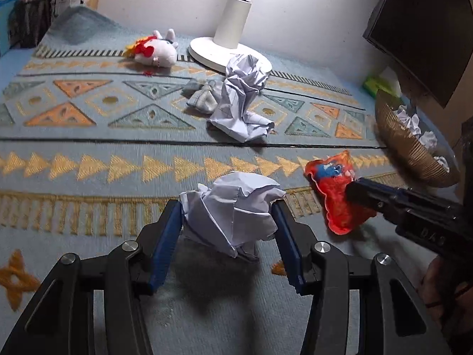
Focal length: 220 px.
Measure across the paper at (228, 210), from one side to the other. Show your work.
Actual span ≈ 4.3 cm
Edge pixels: (219, 250), (238, 171)
Span in pixels = √((238 − 219)² + (250 − 171)²) = 81 px
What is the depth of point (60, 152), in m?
0.148
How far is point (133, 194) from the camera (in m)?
0.148
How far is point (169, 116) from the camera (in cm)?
22.2
